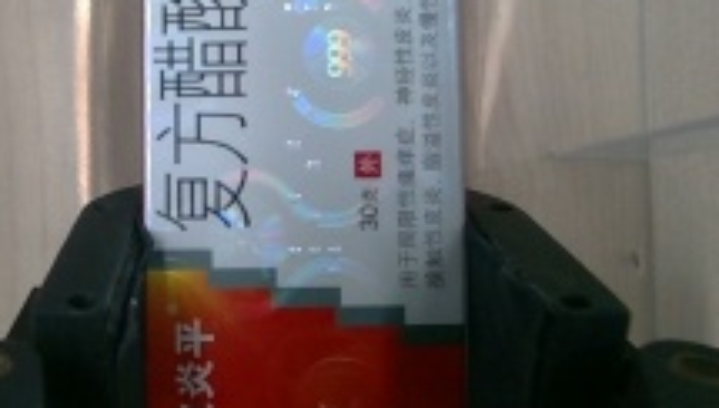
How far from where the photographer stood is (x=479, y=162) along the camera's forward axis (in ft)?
0.41

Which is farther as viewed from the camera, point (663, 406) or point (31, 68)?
point (31, 68)

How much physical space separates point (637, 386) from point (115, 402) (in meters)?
0.05

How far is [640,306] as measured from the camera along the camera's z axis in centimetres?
12.7

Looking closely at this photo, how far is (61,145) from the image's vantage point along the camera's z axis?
11.5 cm

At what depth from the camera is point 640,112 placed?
0.13m

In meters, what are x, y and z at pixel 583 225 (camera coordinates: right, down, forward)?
(0.035, 0.004, 0.126)

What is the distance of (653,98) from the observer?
128 mm

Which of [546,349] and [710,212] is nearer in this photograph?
[546,349]

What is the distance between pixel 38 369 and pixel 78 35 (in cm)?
7.0

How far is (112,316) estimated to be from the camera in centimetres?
7.1

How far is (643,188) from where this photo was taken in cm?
12.7

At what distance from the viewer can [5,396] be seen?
0.06 meters

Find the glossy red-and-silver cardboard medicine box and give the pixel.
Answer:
(302,188)

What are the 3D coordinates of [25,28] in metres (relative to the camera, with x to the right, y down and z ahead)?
(-0.056, -0.030, 0.115)
